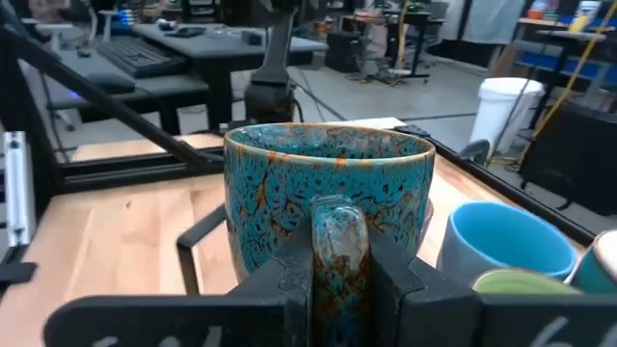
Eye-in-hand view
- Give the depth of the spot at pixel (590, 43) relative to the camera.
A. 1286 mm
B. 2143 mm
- B. 2143 mm
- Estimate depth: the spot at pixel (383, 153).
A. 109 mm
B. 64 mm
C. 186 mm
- C. 186 mm
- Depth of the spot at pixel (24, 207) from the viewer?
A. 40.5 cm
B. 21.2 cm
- A. 40.5 cm
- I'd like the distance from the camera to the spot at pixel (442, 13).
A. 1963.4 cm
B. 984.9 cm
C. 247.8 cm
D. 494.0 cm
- D. 494.0 cm
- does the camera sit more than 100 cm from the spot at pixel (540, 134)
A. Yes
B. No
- A. Yes
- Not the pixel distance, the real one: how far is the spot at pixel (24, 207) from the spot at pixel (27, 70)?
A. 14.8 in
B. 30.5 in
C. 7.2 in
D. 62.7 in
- C. 7.2 in
